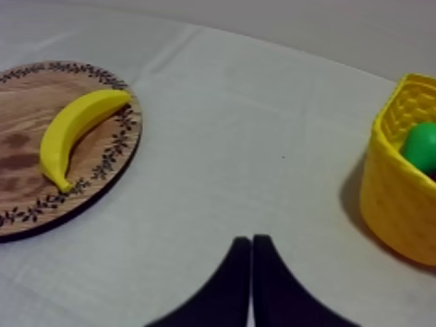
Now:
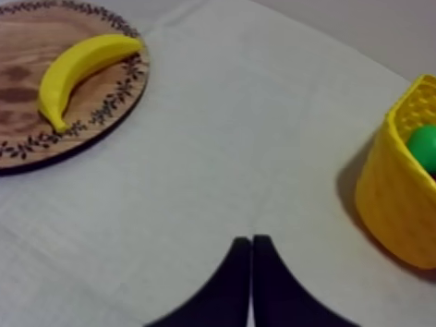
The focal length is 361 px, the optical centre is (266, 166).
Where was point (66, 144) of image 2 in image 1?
[73, 202]
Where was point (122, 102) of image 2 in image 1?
[120, 154]
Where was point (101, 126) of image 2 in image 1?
[103, 180]
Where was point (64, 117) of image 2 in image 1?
[67, 177]
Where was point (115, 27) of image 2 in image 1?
[103, 82]
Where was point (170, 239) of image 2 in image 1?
[184, 278]
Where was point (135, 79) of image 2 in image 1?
[129, 130]
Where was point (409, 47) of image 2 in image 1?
[393, 49]
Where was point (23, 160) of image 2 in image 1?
[34, 222]
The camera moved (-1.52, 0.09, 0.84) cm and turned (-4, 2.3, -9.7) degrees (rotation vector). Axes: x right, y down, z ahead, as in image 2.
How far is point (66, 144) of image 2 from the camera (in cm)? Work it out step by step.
Match in image 1: (73, 202)
Lens distortion: too large to triangulate
Depth by eye ≈ 27.7 cm
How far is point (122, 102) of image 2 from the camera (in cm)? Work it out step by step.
Match in image 1: (120, 154)
Lens distortion: too large to triangulate
Depth by eye ≈ 33.0 cm
